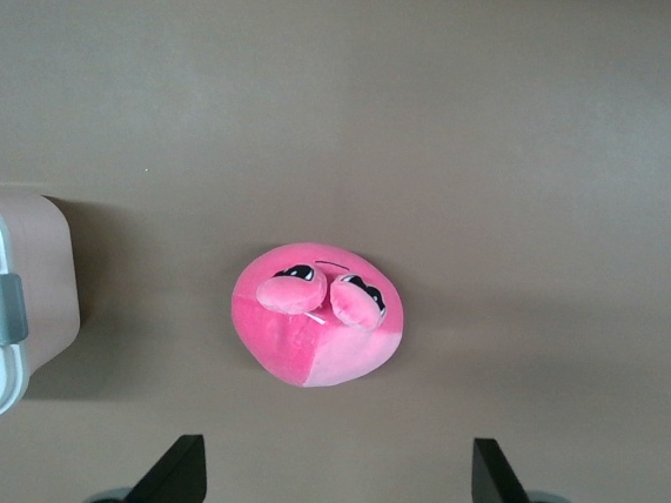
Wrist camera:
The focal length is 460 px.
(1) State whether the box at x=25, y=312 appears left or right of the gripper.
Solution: It's left for the box at x=25, y=312.
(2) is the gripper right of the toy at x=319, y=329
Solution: yes
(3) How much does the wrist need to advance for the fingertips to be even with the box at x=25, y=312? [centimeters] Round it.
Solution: About 26 centimeters along the axis.
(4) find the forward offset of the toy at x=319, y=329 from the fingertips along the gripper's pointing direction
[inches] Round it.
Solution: Still 10 inches.
